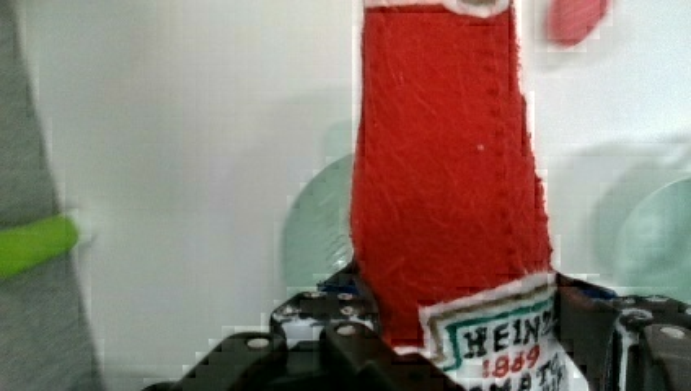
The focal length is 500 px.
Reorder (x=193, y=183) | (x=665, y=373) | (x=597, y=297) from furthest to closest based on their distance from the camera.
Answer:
(x=193, y=183)
(x=597, y=297)
(x=665, y=373)

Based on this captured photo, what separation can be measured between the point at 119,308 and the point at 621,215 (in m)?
0.457

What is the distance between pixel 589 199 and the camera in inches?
18.02

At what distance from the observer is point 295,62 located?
1.504 feet

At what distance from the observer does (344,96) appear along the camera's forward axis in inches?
18.06

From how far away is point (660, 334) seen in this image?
0.356 ft

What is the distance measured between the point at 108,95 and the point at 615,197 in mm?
462

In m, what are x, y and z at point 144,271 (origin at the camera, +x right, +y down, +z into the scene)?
(-0.188, 0.072, 0.448)

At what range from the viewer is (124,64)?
17.54 inches

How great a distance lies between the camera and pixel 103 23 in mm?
445

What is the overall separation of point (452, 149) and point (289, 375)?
86 millimetres

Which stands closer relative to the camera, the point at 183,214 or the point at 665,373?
the point at 665,373

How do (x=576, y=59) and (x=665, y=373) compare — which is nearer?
(x=665, y=373)

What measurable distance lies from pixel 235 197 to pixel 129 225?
97 millimetres

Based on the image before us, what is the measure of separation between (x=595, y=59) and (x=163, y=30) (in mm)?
392

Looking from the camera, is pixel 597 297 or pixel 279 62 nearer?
pixel 597 297

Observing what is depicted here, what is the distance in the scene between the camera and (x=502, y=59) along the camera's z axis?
0.158 m

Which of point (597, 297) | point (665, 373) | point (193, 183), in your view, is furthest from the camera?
point (193, 183)

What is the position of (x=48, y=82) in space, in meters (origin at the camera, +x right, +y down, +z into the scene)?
(-0.273, -0.096, 0.447)

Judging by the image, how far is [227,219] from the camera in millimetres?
448

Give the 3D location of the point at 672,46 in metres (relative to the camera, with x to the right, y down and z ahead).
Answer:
(0.292, -0.133, 0.466)

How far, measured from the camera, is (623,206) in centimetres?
45.7

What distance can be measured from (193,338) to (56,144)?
21.1 centimetres
